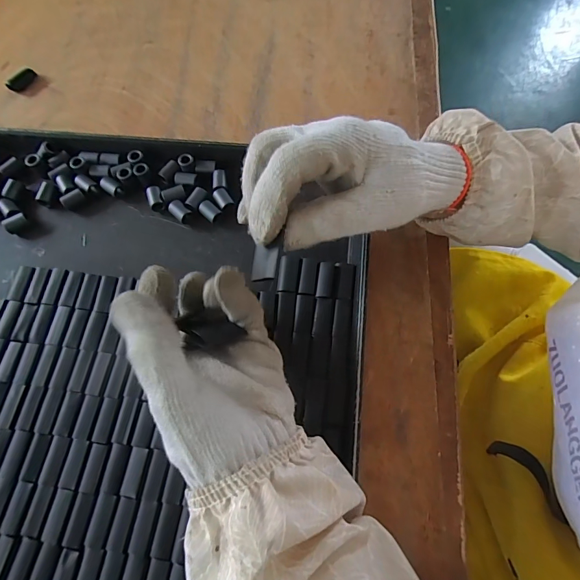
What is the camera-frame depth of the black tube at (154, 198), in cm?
34.3
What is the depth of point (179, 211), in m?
0.330
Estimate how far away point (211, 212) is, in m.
0.329
